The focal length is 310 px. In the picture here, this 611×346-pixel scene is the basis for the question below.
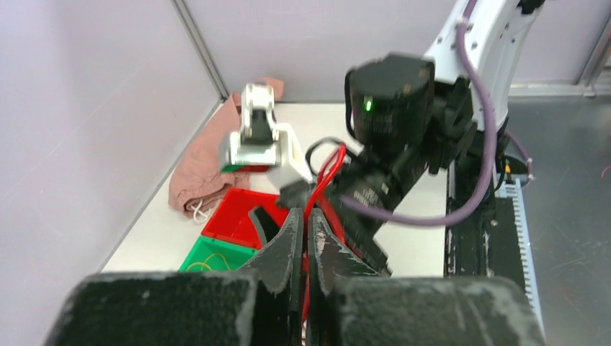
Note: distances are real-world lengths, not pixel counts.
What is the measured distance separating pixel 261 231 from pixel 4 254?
1.898ft

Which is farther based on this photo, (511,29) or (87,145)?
(87,145)

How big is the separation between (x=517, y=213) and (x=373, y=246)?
1.603 feet

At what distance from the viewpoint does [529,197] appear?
1.909 ft

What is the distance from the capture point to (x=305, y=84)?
0.970m

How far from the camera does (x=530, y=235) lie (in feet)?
1.759

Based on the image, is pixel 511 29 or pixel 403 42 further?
pixel 403 42

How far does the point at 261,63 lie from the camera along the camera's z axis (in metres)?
0.954

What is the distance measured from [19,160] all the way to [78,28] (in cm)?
28.9

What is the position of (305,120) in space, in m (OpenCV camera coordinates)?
(-0.015, -0.150, 0.874)

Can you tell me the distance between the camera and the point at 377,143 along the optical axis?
239mm

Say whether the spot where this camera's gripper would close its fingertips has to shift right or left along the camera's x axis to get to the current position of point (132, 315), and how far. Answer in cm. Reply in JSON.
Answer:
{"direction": "left", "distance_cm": 1.6}

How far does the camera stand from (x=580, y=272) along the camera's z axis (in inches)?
18.99

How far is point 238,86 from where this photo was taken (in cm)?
105.1

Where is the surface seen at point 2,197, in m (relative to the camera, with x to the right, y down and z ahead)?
(-0.537, 0.041, 0.538)

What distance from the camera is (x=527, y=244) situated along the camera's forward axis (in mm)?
527

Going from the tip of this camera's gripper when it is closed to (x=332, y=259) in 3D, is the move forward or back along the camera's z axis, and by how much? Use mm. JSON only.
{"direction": "back", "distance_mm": 64}

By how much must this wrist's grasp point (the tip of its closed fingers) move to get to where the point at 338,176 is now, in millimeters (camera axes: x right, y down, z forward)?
(25, -17, 105)

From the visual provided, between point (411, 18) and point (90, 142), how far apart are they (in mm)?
787

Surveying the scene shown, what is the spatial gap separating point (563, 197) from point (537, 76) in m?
0.359

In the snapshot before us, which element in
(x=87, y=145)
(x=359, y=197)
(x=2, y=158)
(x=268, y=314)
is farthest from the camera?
(x=87, y=145)

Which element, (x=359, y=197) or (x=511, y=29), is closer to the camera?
(x=359, y=197)

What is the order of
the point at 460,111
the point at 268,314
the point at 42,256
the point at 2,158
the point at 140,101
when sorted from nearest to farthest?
the point at 268,314, the point at 460,111, the point at 2,158, the point at 42,256, the point at 140,101

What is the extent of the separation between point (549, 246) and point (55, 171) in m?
0.923

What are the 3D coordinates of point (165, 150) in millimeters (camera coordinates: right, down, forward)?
(-408, -67, 871)

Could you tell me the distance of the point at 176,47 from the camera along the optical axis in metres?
0.882

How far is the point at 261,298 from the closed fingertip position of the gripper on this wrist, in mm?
111
